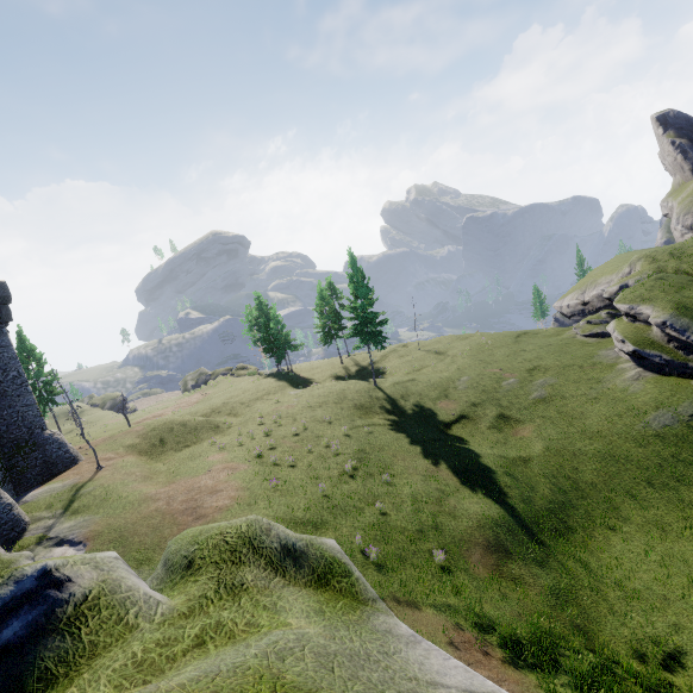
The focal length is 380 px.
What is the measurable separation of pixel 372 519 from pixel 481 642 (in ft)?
26.2

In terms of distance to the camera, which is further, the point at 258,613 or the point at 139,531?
the point at 139,531

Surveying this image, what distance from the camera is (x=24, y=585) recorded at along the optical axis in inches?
92.3

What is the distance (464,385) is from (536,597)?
23.1 metres

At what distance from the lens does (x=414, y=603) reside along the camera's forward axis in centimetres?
1586

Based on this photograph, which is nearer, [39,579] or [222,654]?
[222,654]

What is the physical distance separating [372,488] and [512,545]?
8.29m

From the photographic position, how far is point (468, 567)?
61.6 feet

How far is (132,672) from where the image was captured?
216cm

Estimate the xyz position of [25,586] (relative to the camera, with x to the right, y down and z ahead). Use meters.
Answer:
(-1.91, 1.43, 2.35)

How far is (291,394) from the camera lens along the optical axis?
1751 inches

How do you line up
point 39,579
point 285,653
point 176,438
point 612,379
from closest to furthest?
1. point 285,653
2. point 39,579
3. point 612,379
4. point 176,438

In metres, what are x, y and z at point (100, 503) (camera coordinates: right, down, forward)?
(-15.53, 9.90, 24.66)

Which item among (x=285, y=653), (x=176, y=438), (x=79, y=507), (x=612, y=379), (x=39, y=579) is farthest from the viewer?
(x=176, y=438)

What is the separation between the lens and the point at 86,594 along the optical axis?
2.55 metres

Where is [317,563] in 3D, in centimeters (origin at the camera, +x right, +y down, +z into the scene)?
(-27, 205, 366)

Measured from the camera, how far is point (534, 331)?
5111cm

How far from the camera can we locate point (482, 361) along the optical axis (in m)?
44.2

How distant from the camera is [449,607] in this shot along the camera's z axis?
1593 cm

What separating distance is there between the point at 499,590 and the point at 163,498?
63.6ft

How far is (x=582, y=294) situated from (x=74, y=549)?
190 ft

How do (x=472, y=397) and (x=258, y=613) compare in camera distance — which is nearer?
(x=258, y=613)

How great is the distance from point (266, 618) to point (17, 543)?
91.6 feet
